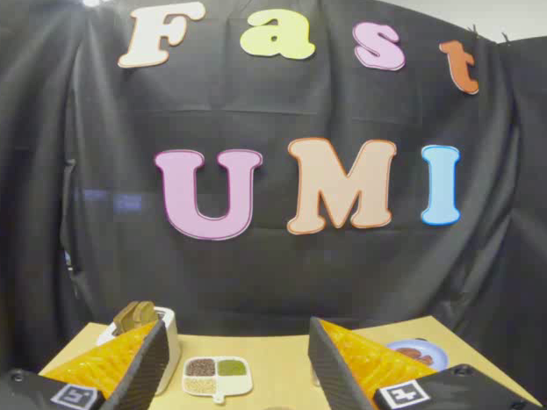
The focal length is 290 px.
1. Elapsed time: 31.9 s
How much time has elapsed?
The elapsed time is 31.9 s.
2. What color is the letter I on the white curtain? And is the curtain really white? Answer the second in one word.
Black
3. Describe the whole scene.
A black curtain hangs behind a light-colored table, with large pastel letters on it spelling "Fast UMI". On the table are a white appliance with brown slices on top, a white divided dish with different fillings, and a plate at the right. Two gripper fingers with orange inner parts and black-and-white square markers come in from the bottom corners.
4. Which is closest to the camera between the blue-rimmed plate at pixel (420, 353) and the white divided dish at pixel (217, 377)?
The white divided dish.
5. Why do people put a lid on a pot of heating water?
A lid keeps heat in, so the water boils sooner.
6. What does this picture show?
A gripper with two orange-and-black fingers reaches over a light table holding a few kitchen items, in front of a black curtain with colorful letters.
